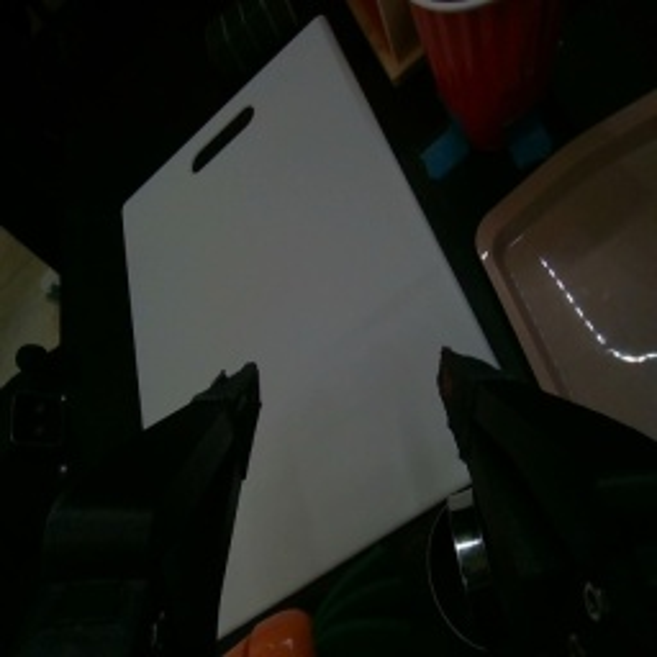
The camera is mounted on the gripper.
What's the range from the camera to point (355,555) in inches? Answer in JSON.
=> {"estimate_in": 9.4}
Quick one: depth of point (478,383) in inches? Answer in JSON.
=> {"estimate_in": 4.5}
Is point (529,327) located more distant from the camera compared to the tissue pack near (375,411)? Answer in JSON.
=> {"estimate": null}
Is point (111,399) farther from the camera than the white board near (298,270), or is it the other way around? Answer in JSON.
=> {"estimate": "point (111,399)"}
